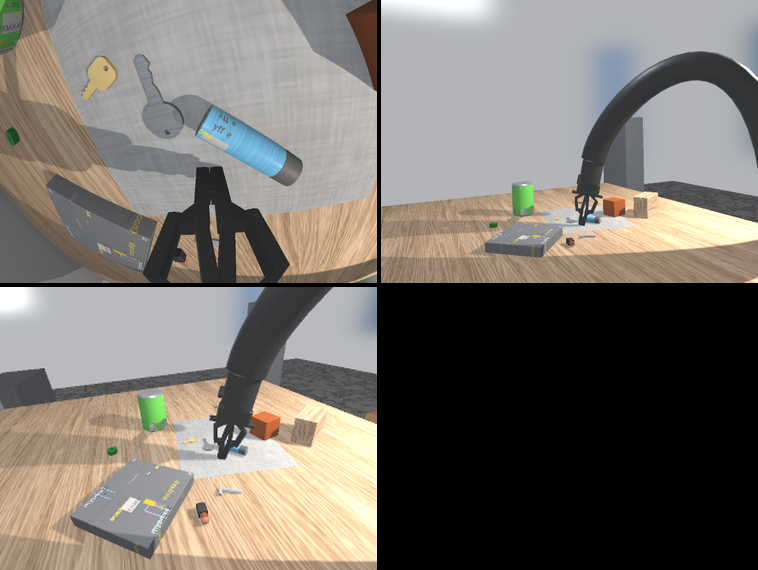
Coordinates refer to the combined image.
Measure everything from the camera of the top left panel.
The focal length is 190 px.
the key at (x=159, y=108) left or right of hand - left
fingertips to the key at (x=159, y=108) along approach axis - 0.007 m
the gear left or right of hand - left
